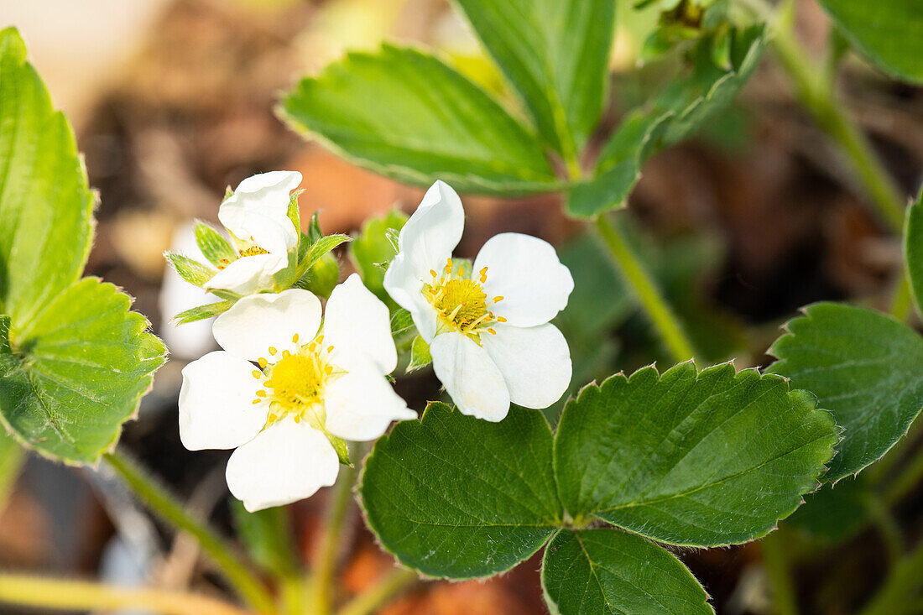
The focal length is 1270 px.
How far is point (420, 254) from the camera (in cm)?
14.9
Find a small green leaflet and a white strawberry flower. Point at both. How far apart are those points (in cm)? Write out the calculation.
Small green leaflet: at (690, 451), depth ~ 15.2 cm
White strawberry flower: at (482, 310), depth ~ 15.4 cm
Gap across the image ~ 3.0 cm
Depth gap = 15.4 - 15.2 = 0.2 cm
Straight-line distance = sqrt(gap across the image**2 + depth gap**2) = sqrt(3.0**2 + 0.2**2) = 3.0 cm
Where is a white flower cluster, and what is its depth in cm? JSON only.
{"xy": [353, 346], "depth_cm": 14.1}
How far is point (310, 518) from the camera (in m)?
0.247
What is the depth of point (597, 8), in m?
0.198
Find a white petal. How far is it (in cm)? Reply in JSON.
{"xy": [424, 244], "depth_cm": 14.9}
